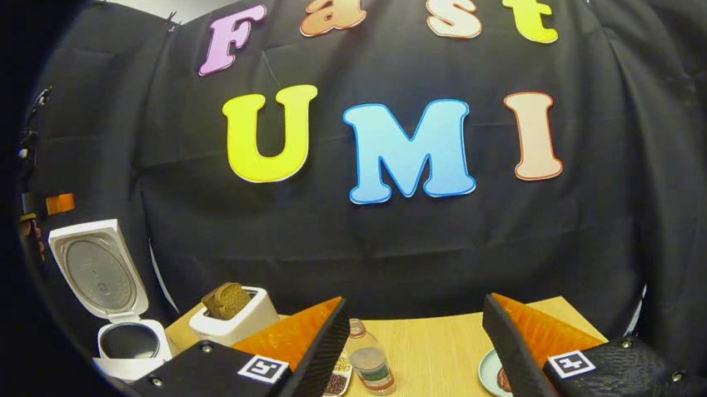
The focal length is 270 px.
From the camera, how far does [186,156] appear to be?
0.810 metres

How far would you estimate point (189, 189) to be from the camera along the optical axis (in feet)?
2.695

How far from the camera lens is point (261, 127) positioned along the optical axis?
2.546 ft

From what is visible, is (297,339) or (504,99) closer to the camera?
(297,339)

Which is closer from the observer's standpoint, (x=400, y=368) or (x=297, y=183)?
(x=400, y=368)

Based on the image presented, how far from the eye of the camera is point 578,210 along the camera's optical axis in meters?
0.572

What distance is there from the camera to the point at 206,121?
79.5cm

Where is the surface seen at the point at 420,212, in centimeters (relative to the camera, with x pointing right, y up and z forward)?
(17.7, -4.3, 69.2)

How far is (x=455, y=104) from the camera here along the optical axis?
2.145 ft

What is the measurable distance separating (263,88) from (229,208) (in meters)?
0.437

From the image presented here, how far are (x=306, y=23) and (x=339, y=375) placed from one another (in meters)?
1.113

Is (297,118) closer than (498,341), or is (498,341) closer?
(498,341)

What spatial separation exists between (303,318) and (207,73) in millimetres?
1021

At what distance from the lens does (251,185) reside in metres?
0.780

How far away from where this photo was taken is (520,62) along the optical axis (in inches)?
23.60

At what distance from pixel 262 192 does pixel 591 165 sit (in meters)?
0.993

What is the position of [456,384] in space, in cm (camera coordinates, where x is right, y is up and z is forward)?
(16.0, -39.7, 35.4)

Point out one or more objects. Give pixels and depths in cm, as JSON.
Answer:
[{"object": "light wooden table", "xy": [436, 374], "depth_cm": 39.8}]
